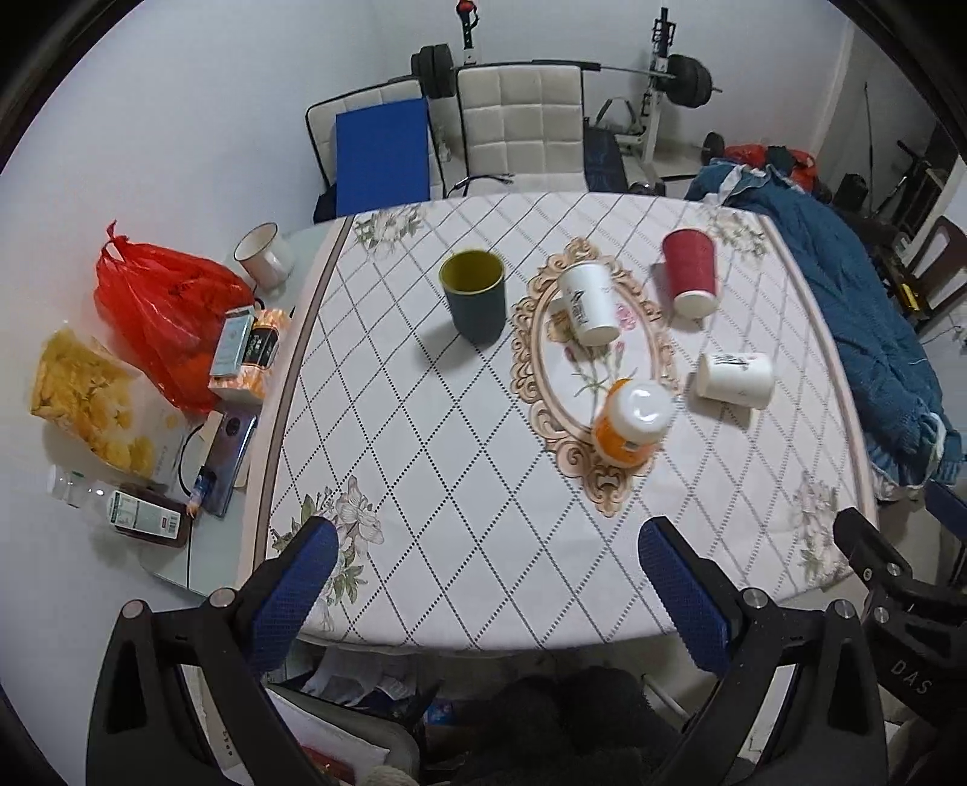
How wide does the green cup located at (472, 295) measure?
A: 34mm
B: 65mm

B

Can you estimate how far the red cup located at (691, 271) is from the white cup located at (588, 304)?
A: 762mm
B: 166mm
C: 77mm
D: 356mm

B

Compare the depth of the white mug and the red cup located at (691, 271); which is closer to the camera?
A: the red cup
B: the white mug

A

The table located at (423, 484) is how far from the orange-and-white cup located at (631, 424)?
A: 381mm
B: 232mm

B

